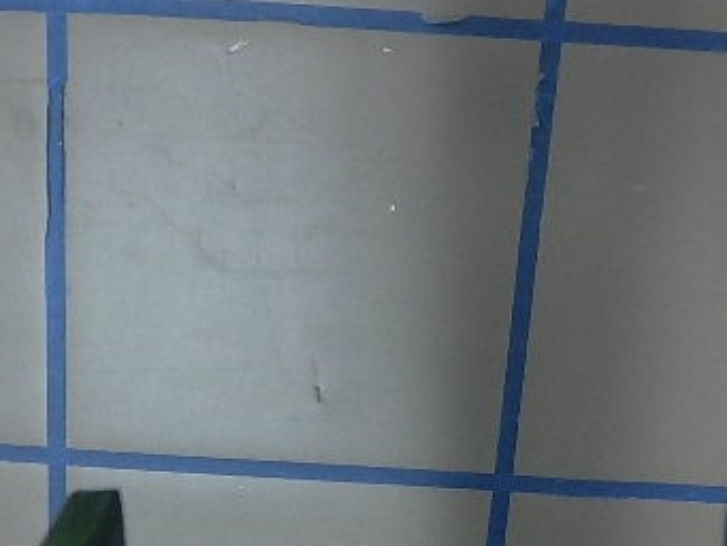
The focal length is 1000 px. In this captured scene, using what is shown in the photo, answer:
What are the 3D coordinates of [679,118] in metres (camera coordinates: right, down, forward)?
(0.156, -0.077, 0.494)

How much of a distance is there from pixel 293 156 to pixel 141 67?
0.086 m

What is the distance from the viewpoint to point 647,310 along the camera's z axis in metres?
0.518

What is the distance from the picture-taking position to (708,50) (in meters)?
0.485

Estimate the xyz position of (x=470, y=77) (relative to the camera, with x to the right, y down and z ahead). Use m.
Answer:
(0.052, -0.096, 0.488)

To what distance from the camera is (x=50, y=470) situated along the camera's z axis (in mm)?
539

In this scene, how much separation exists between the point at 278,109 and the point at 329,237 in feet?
0.227

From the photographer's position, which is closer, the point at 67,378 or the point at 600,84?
the point at 600,84

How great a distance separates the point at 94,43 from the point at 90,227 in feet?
0.300

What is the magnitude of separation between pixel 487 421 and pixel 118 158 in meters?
0.235

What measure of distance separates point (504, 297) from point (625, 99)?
11.6cm

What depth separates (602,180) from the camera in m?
0.501

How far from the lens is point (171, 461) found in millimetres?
538

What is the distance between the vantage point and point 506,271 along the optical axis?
51.3 cm

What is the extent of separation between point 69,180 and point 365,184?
0.149 m

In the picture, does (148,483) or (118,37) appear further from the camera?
(148,483)

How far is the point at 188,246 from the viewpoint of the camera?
508 millimetres

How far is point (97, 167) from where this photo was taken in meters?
0.498

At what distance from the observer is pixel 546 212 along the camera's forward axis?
1.657 ft

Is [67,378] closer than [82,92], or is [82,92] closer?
[82,92]

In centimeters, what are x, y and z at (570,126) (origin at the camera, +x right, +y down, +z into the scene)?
(10.2, -7.2, 49.4)
